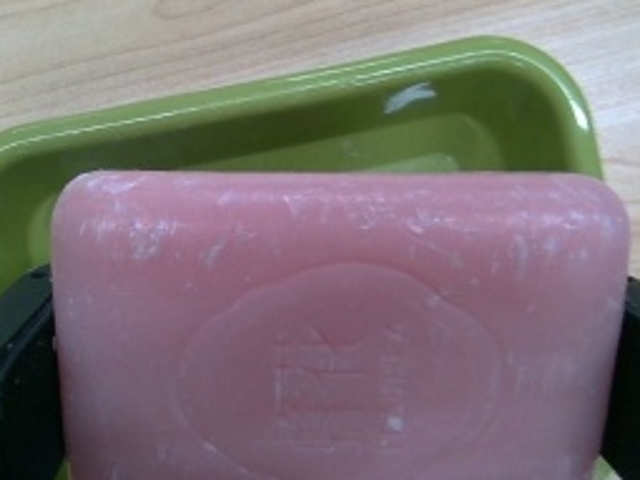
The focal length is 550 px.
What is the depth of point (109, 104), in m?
0.142
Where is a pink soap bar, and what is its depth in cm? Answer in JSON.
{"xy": [340, 332], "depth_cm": 6.9}
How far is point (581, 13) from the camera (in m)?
0.142
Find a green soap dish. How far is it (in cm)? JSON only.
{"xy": [465, 106], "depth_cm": 12.0}
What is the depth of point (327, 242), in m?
0.066
